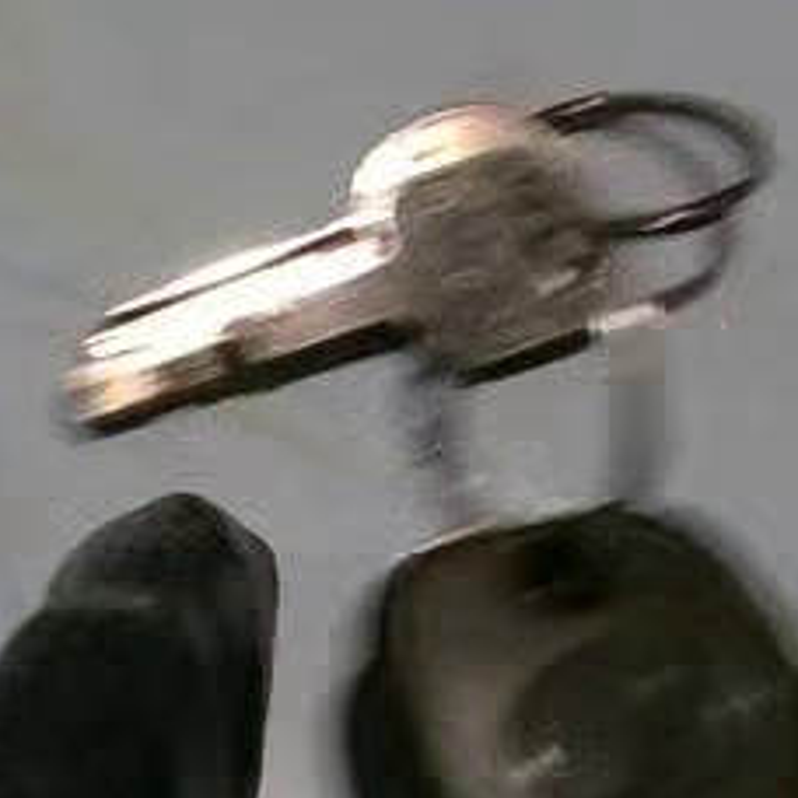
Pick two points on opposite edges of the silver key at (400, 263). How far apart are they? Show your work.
True size ≈ 5.1 cm
Edge pixels: (64, 376), (582, 203)
Size in the image = √((582 − 64)² + (376 − 203)²) = 546 px
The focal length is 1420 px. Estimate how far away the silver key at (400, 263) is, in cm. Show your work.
Depth = focal length × true size ÷ size in the image = 1420 × 5.1 ÷ 546 = 13.3 cm
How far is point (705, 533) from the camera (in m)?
0.109
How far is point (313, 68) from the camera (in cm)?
14.3
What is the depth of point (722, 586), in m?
0.105
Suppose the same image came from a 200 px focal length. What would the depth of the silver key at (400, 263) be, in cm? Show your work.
Depth = focal length × true size ÷ size in the image = 200 × 5.1 ÷ 546 = 1.9 cm
